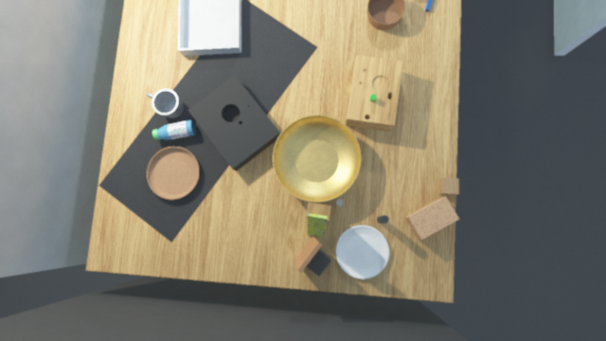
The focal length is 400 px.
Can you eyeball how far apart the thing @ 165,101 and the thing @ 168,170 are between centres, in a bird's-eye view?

about 19 centimeters

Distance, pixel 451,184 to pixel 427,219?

about 11 centimeters

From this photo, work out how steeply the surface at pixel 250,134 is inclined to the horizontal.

about 0 deg

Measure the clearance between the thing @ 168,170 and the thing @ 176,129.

about 2 centimeters

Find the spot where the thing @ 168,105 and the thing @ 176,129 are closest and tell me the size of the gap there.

about 2 centimeters

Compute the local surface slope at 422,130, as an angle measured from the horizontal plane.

about 0 deg

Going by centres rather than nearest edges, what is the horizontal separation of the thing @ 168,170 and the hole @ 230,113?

about 23 centimeters

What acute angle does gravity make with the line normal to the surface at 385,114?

about 3 deg

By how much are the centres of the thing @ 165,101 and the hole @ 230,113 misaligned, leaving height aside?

about 18 centimeters

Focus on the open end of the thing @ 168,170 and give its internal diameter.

about 15 centimeters

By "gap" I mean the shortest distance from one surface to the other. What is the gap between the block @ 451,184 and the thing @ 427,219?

about 1 centimeter

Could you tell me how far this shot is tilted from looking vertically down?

about 8 deg

